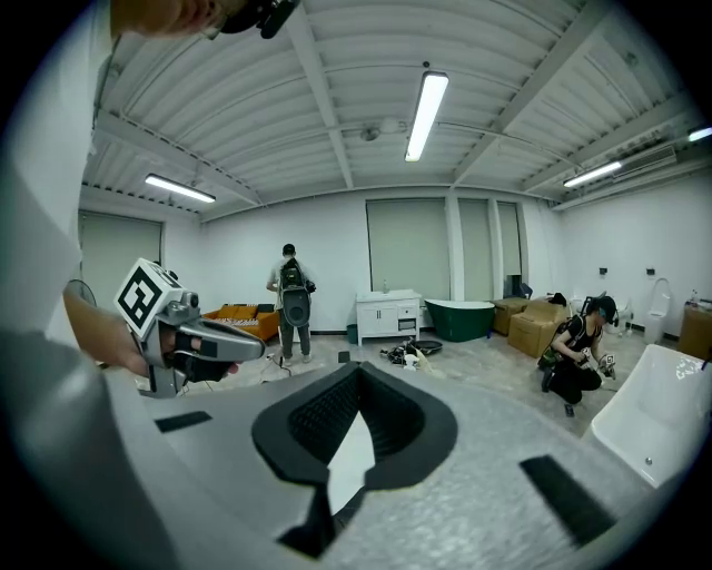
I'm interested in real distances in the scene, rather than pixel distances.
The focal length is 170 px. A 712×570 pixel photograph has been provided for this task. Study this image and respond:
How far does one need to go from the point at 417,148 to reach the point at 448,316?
230.6 centimetres

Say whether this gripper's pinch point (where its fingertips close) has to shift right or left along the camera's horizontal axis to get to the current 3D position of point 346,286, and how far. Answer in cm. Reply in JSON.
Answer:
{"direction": "left", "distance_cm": 19.6}

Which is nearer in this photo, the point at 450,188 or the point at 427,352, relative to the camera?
the point at 427,352

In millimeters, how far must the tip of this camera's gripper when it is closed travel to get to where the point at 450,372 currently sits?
2175

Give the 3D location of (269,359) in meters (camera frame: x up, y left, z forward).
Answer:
(-1.191, 1.337, 2.290)

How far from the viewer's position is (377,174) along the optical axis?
2755 mm

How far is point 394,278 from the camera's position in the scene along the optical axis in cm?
317.4

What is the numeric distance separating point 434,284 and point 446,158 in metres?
2.24

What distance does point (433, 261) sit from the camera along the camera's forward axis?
3113 mm

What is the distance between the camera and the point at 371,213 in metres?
3.16

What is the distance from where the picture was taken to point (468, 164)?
2016 mm

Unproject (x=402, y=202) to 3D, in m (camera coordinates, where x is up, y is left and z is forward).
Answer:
(1.556, -0.881, 3.103)

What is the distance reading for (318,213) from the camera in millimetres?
3164

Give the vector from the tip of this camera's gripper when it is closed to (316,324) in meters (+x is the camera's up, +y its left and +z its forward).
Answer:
(-0.804, 0.799, 3.133)

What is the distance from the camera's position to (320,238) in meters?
3.18

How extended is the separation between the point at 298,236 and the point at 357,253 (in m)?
1.23

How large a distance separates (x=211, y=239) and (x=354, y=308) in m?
3.91

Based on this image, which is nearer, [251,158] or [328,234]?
[251,158]

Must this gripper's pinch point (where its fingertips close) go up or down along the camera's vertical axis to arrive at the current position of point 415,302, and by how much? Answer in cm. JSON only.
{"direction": "down", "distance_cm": 27.6}

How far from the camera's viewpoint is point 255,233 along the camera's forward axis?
3.31 metres

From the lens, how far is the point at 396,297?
2.59 meters

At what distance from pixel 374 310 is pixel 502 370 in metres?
1.90

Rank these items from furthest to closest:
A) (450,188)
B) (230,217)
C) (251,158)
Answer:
1. (230,217)
2. (450,188)
3. (251,158)

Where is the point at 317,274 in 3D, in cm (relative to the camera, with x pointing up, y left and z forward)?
(12.9, 76.5, 321.0)

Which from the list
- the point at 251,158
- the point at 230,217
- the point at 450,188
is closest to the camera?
the point at 251,158

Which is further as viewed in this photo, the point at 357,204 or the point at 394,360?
the point at 357,204

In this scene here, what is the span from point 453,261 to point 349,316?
223.0cm
